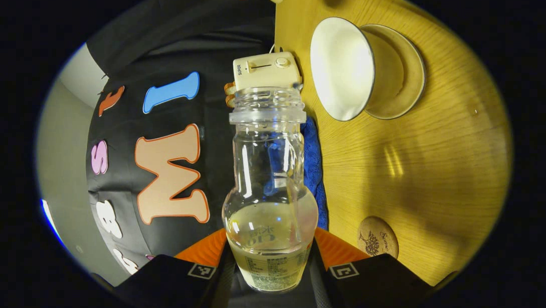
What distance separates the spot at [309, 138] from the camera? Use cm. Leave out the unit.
31.2
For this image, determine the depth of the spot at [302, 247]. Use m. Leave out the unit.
0.086
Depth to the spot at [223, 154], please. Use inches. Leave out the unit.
19.4
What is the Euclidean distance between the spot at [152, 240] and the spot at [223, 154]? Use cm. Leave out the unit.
51.5
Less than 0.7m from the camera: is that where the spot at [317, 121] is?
Yes.
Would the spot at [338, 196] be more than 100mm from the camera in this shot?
Yes.
